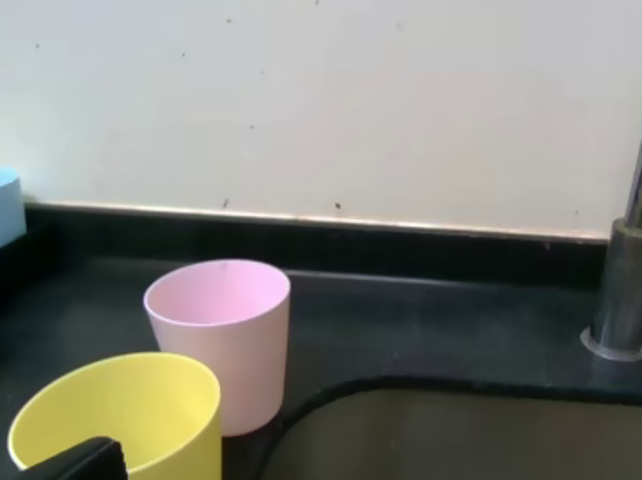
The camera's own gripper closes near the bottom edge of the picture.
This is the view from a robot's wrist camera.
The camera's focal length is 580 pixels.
Centering the tool tip on the yellow cup seen at (x=139, y=399) calls for a sideways translation of 12.4cm left.
Laterally, the pink cup seen at (x=219, y=301) lies away from the gripper tips by 11.5cm left.
Depth-wise, along the approach, the yellow cup seen at (x=139, y=399) lies in front of the fingers by 12.9cm.
